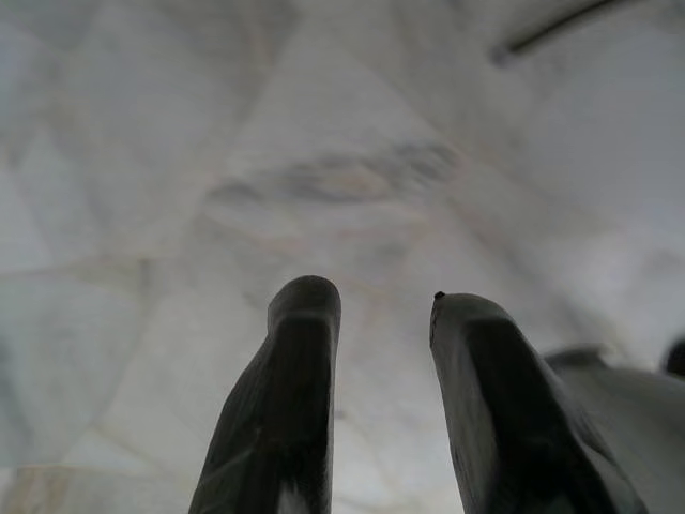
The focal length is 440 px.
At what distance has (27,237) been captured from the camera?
83.1cm

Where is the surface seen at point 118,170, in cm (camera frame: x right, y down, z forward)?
(-43.1, -16.2, 82.4)

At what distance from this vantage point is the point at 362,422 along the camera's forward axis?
2.196ft

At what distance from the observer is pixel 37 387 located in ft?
2.659

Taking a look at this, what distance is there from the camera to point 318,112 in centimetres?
75.5

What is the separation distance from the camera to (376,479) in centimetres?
66.2

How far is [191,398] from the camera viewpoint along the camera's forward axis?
2.424 ft

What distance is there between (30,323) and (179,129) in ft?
1.512

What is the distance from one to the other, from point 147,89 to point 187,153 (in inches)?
6.16

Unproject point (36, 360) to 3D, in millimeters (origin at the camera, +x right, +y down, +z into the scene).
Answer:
(-578, 194, 814)

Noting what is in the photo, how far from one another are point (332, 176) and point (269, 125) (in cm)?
17.6

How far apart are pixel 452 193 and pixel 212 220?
0.412 meters

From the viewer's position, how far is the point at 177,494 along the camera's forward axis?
74.1cm

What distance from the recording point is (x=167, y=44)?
837 mm

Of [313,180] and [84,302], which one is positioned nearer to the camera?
[313,180]

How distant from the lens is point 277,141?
0.769 m

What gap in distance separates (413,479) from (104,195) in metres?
0.736

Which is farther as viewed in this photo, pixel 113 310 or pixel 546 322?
pixel 113 310

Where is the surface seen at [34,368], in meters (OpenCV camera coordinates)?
(-0.582, 0.210, 0.813)

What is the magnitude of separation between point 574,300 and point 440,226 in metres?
0.223

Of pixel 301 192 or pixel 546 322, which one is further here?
pixel 301 192
